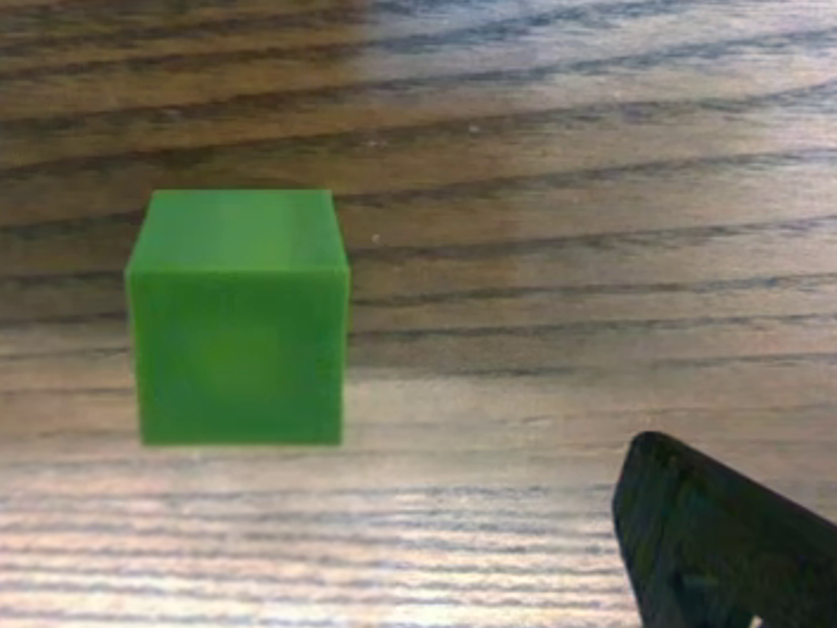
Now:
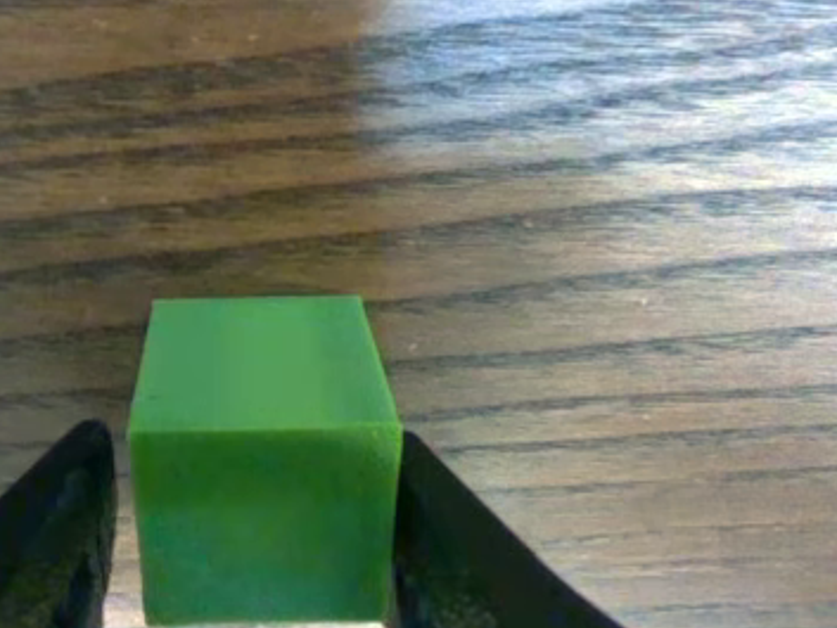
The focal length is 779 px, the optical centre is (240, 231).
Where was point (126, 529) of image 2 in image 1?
[130, 399]
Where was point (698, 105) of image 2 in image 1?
[616, 25]
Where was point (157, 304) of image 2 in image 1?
[156, 193]
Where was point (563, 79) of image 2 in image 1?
[499, 1]
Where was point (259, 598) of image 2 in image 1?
[233, 417]
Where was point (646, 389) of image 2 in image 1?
[579, 282]
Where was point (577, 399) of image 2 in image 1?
[519, 288]
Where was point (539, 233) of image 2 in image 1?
[483, 137]
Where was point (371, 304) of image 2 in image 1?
[339, 198]
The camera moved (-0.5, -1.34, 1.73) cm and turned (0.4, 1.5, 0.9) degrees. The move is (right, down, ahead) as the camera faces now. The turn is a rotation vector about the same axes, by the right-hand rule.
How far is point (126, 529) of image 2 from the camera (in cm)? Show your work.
Match in image 1: (130, 399)
Lens distortion: small
Corrected for the turn = (130, 399) rotated by (-0.4, -1.5, -0.9) degrees = (112, 407)
Shift in y = 407 - 529 = -122 px
Pixels from centre = 407 - 231 = 176 px
Depth = (focal length × move down - pixels from centre × move ahead) / shift = (779 × (-1.34) - 176 × 1.73) / (-122) = (-1043.86 - 304.48) / (-122) = -1348.34 / (-122) = 11.1 cm
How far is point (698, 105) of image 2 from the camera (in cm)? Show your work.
Match in image 1: (616, 25)
Lens distortion: small
Corrected for the turn = (616, 25) rotated by (-0.4, -1.5, -0.9) degrees = (587, 28)
Shift in x = 587 - 698 = -111 px
Pixels from centre = 587 - 240 = 347 px
Depth = (focal length × move right - pixels from centre × move ahead) / shift = (779 × (-0.5) - 347 × 1.73) / (-111) = (-389.5 - 600.31) / (-111) = -989.81 / (-111) = 8.9 cm
